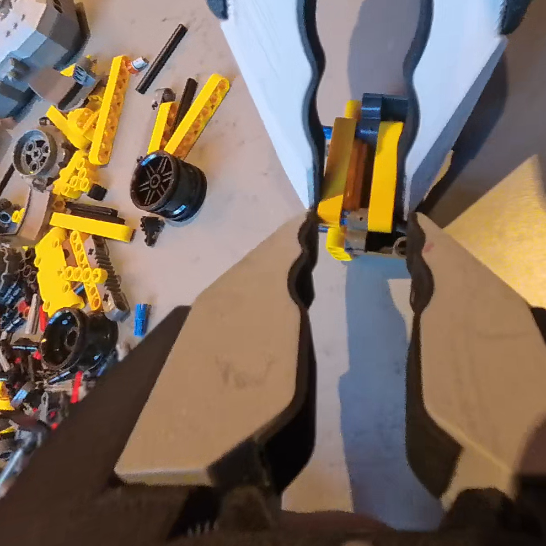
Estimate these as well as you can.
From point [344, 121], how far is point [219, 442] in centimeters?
roughly 11.6 cm
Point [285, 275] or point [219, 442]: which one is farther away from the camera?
point [285, 275]
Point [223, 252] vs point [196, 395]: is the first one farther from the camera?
yes
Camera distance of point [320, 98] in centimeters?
roughly 20.0 cm
